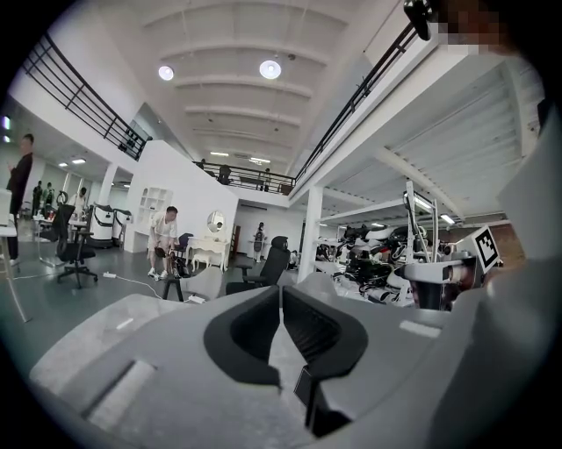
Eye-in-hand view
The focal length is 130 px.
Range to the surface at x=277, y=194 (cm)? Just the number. 539.9
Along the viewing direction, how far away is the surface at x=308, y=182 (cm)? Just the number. 333.6
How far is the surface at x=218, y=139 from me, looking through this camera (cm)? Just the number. 671.3
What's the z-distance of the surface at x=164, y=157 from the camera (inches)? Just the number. 127.3
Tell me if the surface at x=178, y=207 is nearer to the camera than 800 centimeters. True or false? True.
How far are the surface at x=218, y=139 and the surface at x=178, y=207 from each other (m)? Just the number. 5.697
